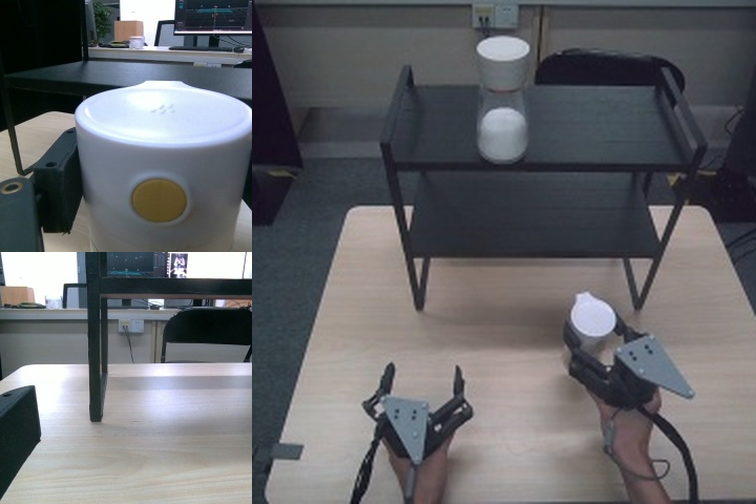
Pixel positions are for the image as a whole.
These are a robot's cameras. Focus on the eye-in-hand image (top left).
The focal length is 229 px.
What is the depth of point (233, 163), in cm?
6.7
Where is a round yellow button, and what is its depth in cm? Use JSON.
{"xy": [159, 201], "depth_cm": 6.4}
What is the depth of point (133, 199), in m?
0.07
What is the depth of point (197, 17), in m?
1.61
